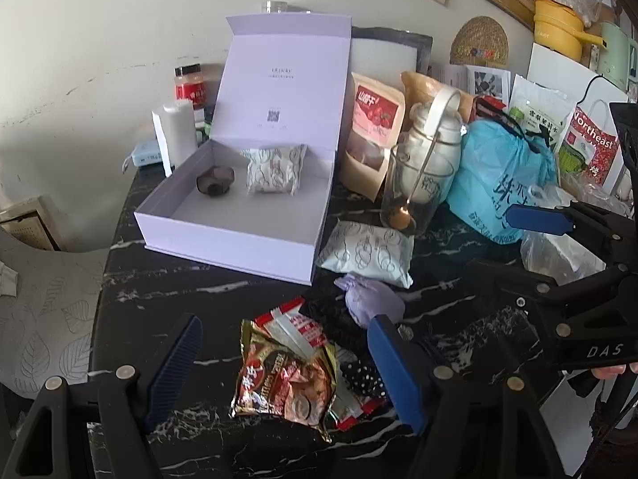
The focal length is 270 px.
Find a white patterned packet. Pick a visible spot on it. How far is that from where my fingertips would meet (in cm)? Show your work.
Where the fingertips would meet: at (284, 311), depth ≈ 13.1 cm
White patterned packet: at (272, 169), depth ≈ 39.2 cm
Ahead = object depth − fingertip depth = 39.2 − 13.1 = 26.1 cm
Right of the fingertips ≈ -1.8 cm
Down from the fingertips ≈ -13.9 cm
Straight-line distance = √(ahead² + right² + down²) = √(26.1² + (-1.8)² + (-13.9)²) = 29.6 cm
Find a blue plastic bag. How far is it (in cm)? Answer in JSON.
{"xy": [498, 175], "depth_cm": 29.4}
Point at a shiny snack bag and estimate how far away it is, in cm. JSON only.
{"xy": [289, 380], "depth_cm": 18.6}
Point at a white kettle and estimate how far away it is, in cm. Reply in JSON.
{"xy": [434, 131], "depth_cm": 32.4}
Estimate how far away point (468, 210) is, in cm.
37.5
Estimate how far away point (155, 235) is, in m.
0.32
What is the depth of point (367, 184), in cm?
41.5
